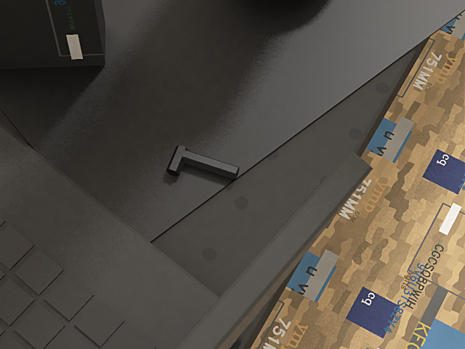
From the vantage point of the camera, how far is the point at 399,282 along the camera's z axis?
49.39 inches

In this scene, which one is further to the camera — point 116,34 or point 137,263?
point 116,34

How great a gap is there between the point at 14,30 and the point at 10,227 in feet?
0.32

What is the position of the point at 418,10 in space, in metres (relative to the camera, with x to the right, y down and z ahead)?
(0.100, -0.089, 0.553)

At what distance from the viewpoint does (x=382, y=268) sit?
4.141ft

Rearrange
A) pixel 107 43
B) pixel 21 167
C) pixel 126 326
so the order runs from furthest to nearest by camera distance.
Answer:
pixel 107 43, pixel 21 167, pixel 126 326

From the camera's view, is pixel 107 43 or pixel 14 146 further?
pixel 107 43

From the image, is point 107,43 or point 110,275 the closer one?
point 110,275

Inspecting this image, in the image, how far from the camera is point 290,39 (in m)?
0.54

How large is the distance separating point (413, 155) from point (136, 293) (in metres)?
0.91

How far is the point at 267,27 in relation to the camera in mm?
546

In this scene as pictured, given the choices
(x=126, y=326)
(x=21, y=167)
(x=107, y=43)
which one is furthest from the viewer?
(x=107, y=43)

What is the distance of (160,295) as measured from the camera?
0.47 metres

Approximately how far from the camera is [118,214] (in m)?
0.50

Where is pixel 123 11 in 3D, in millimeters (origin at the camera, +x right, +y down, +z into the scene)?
(-58, -88, 549)

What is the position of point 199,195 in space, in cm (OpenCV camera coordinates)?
(-1.6, 1.1, 50.2)

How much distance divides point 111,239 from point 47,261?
31mm

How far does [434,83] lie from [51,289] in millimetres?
995

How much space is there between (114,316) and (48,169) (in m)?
0.08

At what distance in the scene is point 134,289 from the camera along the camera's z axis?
1.540ft

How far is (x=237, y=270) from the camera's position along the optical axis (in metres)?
0.49

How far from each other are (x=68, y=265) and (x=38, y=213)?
0.03 m

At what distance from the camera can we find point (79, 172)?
19.95 inches
